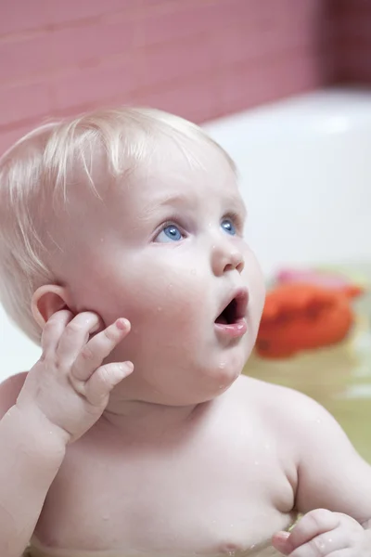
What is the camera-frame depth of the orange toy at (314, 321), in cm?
117.5
